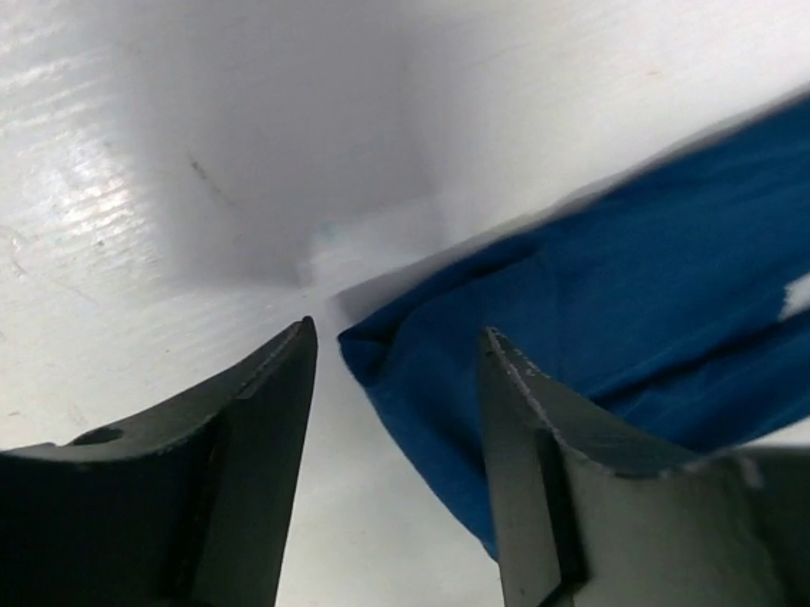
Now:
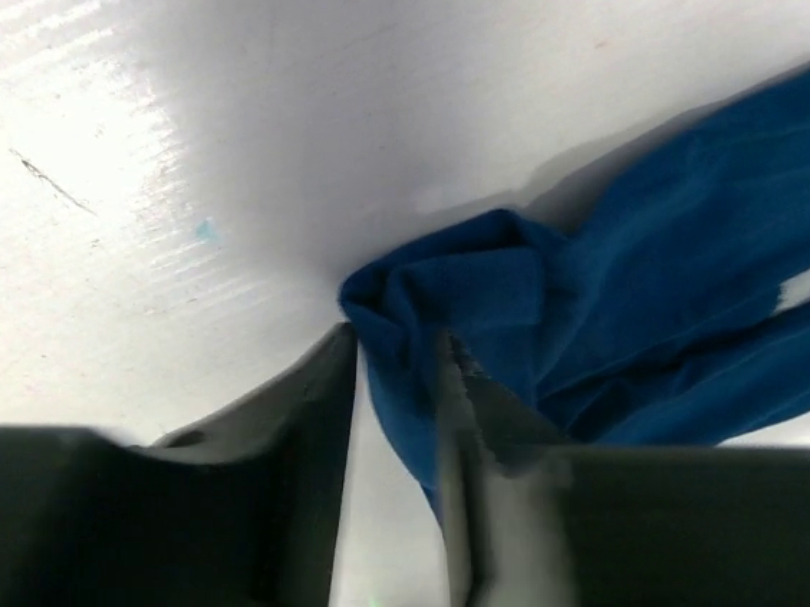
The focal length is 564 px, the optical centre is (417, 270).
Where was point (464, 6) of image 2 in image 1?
[547, 46]
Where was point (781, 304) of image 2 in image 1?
[786, 307]
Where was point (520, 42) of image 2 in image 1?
[587, 75]
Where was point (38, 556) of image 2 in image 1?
on the gripper
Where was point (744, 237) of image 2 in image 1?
[758, 243]
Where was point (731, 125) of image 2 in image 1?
[748, 144]
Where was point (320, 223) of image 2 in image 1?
[417, 228]
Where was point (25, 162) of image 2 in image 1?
[192, 171]
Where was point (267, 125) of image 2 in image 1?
[387, 141]
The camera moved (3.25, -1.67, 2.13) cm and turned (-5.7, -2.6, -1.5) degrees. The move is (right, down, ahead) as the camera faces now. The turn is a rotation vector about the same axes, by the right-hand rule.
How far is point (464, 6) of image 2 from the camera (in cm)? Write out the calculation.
In image 1: (547, 46)
Lens distortion: small
Corrected for the turn = (547, 46) rotated by (5.7, 2.6, 1.5) degrees = (588, -21)
Shift in x = 588 - 464 = 124 px
Pixels from centre = 588 - 417 = 171 px
Depth = (focal length · move right - pixels from centre · move ahead) / shift = (564 · 3.25 - 171 · 2.13) / 124 = (1833 - 364.23) / 124 = 1468.77 / 124 = 11.8 cm
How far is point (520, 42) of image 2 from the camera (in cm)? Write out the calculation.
In image 1: (587, 75)
Lens distortion: small
Corrected for the turn = (587, 75) rotated by (5.7, 2.6, 1.5) degrees = (629, 11)
Shift in x = 629 - 520 = 109 px
Pixels from centre = 629 - 417 = 212 px
Depth = (focal length · move right - pixels from centre · move ahead) / shift = (564 · 3.25 - 212 · 2.13) / 109 = (1833 - 451.56) / 109 = 1381.44 / 109 = 12.7 cm
